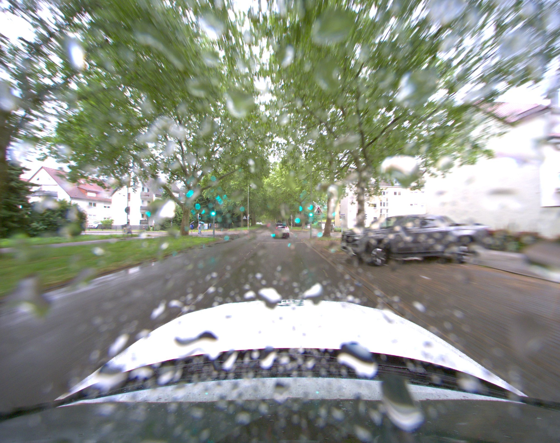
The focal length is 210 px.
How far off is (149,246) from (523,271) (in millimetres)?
16444

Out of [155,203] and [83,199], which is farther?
[83,199]

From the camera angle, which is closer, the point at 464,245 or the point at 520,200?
the point at 464,245

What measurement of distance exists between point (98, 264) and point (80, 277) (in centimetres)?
136

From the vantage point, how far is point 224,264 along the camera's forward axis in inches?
313

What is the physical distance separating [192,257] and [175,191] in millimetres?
47340

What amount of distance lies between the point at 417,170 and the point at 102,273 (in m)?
17.0

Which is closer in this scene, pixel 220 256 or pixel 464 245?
pixel 464 245

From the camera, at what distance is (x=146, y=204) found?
44418 millimetres

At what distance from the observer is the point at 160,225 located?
41161 mm

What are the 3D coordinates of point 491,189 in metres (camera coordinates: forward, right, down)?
(17.04, 16.86, -2.48)

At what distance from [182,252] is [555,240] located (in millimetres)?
16750

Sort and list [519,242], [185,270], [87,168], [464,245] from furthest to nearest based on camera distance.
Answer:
[87,168] → [519,242] → [464,245] → [185,270]

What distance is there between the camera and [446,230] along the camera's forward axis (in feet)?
24.6

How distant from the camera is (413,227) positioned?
7.61m

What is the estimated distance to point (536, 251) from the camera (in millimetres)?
9137

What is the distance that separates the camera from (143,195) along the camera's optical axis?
1692 inches

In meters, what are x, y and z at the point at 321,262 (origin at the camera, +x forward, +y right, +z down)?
(8.17, 1.46, 1.62)

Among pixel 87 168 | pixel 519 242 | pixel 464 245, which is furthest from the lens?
pixel 87 168

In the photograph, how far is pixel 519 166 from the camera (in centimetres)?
1517

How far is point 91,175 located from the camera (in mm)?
17601

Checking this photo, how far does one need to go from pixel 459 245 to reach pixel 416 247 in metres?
1.66

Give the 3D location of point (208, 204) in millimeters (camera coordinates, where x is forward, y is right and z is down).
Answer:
(55734, -20038, -4205)
